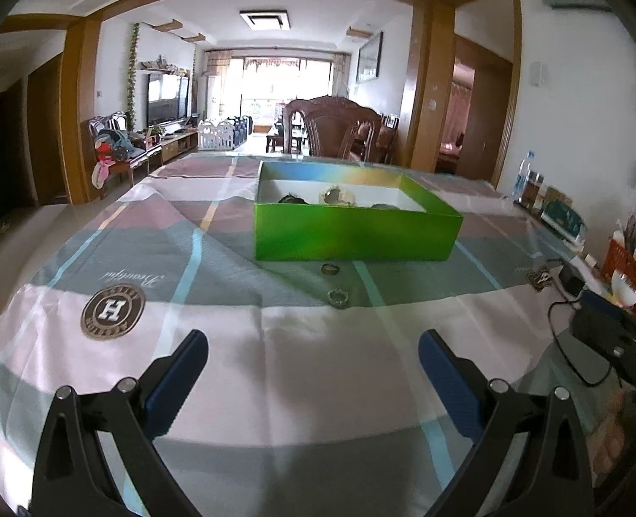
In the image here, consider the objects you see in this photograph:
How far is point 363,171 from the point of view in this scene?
466 mm

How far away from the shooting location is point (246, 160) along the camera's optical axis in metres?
0.70

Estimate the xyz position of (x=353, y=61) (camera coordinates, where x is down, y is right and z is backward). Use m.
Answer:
(-4.221, 0.779, -4.355)

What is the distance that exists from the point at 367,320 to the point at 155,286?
0.23m

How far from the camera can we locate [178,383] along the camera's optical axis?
75mm

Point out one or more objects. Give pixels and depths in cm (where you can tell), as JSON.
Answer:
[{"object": "pale ring", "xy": [338, 296]}, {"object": "dark ring", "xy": [330, 269]}, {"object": "green box", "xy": [354, 236], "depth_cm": 30.2}]

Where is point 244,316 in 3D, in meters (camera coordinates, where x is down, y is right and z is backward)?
(0.053, -0.067, -0.229)

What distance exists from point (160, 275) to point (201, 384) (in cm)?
15.1

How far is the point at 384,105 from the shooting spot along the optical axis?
297.4cm

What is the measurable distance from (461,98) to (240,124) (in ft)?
14.88

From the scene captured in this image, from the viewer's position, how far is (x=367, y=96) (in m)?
3.60

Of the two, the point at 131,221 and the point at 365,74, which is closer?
the point at 131,221

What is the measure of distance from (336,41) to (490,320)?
18.922 ft

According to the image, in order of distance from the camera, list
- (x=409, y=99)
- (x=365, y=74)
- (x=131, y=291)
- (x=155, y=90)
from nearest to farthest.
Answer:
(x=131, y=291), (x=409, y=99), (x=155, y=90), (x=365, y=74)

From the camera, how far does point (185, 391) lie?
78 mm

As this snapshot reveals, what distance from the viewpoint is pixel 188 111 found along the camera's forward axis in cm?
434.8

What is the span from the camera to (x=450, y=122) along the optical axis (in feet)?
13.95

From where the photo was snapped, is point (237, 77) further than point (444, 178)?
Yes
